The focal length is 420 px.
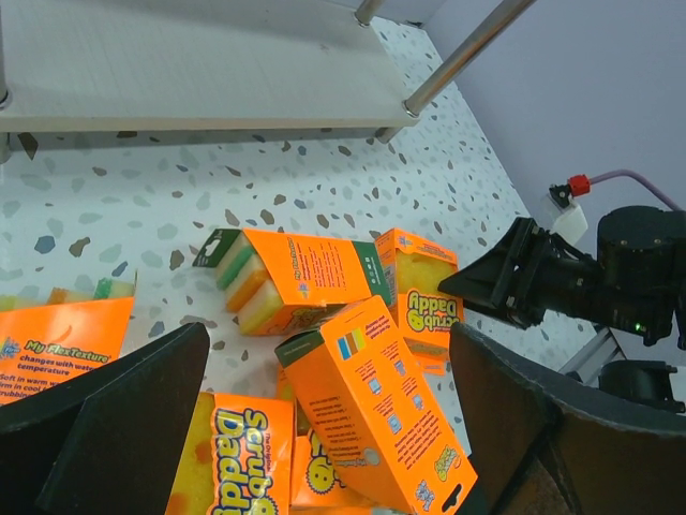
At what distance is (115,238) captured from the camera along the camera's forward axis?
1.131 feet

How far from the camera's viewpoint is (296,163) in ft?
1.65

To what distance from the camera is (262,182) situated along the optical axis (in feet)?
1.50

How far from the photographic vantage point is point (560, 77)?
0.75m

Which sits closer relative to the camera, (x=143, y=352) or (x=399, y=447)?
(x=143, y=352)

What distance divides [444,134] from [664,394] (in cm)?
50.1

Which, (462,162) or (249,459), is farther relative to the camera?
(462,162)

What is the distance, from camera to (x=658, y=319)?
1.198 ft

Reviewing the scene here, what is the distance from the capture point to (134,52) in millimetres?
355

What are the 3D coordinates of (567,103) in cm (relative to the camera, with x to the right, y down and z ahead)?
(39.4, -28.5, 75.0)

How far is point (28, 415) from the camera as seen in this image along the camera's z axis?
71 millimetres

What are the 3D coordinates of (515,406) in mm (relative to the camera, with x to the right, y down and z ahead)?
(36, 32, 92)

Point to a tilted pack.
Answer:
[375, 413]

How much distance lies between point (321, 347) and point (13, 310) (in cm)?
17.8

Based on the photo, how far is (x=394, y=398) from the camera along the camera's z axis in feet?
0.98

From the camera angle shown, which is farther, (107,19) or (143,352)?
(107,19)

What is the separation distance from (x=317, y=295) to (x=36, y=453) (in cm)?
28.0

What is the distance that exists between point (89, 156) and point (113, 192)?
3.9 cm
